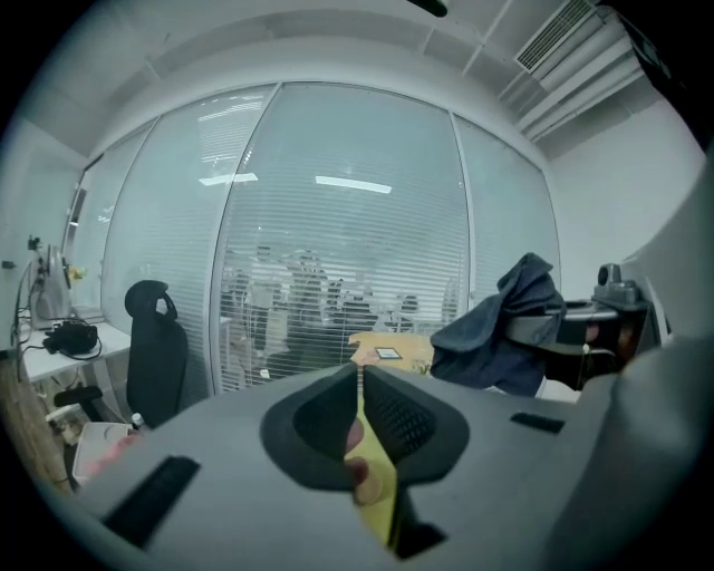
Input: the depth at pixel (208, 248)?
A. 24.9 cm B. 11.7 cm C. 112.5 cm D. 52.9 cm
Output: D.
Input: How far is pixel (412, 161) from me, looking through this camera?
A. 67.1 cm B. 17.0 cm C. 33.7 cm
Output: A.
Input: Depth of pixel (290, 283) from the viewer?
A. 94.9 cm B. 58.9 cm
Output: B.
